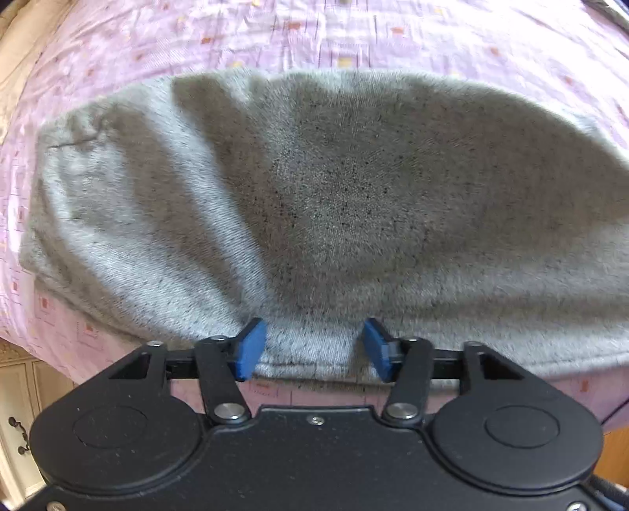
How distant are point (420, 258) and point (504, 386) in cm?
8.3

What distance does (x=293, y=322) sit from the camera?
0.145 meters

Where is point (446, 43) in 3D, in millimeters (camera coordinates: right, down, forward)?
(94, -156, 156)

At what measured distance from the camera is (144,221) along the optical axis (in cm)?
13.9

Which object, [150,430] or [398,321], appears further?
[398,321]

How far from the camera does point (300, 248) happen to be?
0.458 feet

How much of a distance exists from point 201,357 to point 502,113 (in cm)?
16.1

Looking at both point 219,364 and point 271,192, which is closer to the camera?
point 219,364

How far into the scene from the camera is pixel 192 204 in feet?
0.444

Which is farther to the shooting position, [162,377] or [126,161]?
[126,161]

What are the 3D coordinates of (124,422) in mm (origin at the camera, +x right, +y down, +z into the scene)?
(-43, 37, 48)

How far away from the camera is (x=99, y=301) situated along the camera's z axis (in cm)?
14.9

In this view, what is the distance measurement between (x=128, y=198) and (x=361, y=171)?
12.6 centimetres

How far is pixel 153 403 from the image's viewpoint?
0.056 meters

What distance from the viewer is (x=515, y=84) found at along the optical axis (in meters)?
0.148

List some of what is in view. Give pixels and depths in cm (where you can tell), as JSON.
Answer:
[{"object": "cream dresser", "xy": [15, 412]}, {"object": "purple patterned bed sheet", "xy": [315, 35], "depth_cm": 16.7}]

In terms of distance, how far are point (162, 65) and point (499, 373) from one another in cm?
29.3

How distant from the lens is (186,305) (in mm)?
143
